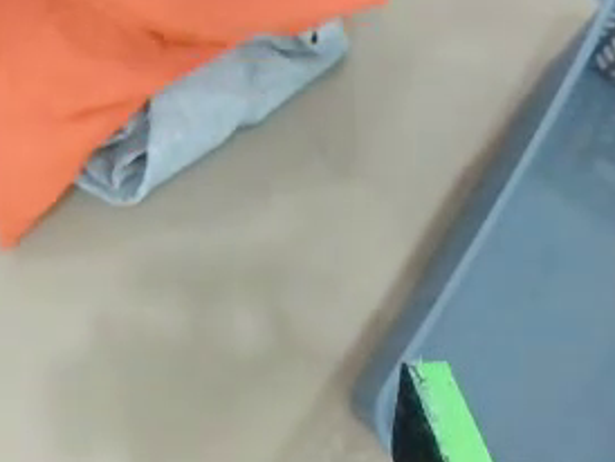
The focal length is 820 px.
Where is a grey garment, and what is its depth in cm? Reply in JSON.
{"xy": [232, 93], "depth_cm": 46.5}
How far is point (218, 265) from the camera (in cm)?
48.6
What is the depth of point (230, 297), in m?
0.483
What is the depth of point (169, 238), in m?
0.489
